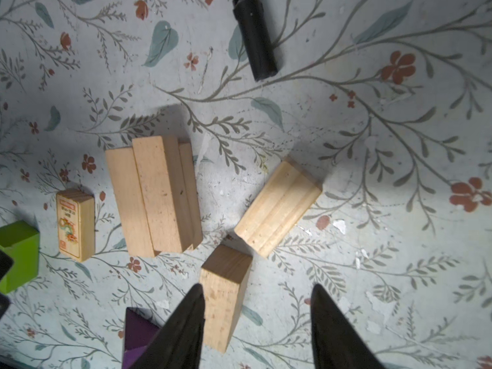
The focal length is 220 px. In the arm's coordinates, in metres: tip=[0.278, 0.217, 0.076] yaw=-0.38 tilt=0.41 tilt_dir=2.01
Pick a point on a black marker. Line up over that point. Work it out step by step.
Black marker: pixel (247, 5)
Spot straight below the gripper: (279, 237)
Gap right in the picture ≈ -0.018 m
Gap up in the picture ≈ 0.126 m
Picture right, in the arm's axes = (cos(yaw), sin(yaw)) = (cos(-0.38), sin(-0.38)) = (0.929, -0.371)
Picture up, in the arm's axes = (-sin(yaw), cos(yaw)) = (0.371, 0.929)
Move = gap right × picture right + gap up × picture up = -0.018 × (0.929, -0.371) + 0.126 × (0.371, 0.929) = (0.030, 0.124) m
Goal = tip + move = (0.278, 0.217) + (0.030, 0.124) = (0.308, 0.341) m
Length of the move = √(0.030² + 0.124²) = 0.128 m
Already lined up (within 0.02 m)? 0.128 ≥ 0.02, so no
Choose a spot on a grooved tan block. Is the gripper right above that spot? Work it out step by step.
Grooved tan block: pixel (292, 190)
Spot straight below the gripper: (279, 237)
Gap right in the picture ≈ 0.007 m
Gap up in the picture ≈ 0.030 m
Picture right, in the arm's axes = (cos(yaw), sin(yaw)) = (cos(-0.38), sin(-0.38)) = (0.929, -0.371)
Picture up, in the arm's axes = (-sin(yaw), cos(yaw)) = (0.371, 0.929)
Move = gap right × picture right + gap up × picture up = 0.007 × (0.929, -0.371) + 0.030 × (0.371, 0.929) = (0.018, 0.025) m
Goal = tip + move = (0.278, 0.217) + (0.018, 0.025) = (0.296, 0.242) m
Length of the move = √(0.018² + 0.025²) = 0.031 m
Lined up (within 0.02 m)? 0.031 ≥ 0.02, so no
